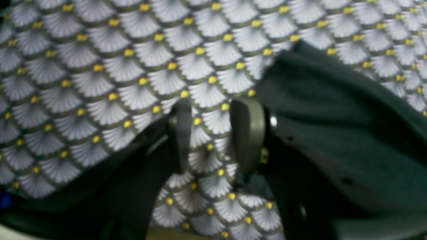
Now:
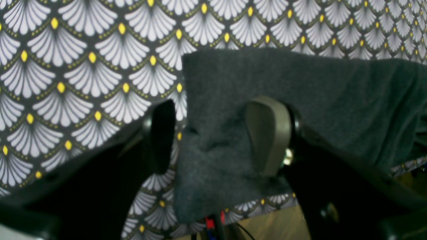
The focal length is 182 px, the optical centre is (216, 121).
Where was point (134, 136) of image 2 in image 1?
on the gripper
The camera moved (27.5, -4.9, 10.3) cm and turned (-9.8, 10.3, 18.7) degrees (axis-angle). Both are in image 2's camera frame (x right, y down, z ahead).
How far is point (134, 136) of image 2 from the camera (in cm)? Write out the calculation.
Same point in image 1: it moves with the camera, so can't triangulate
Estimated depth ~ 7.9 cm
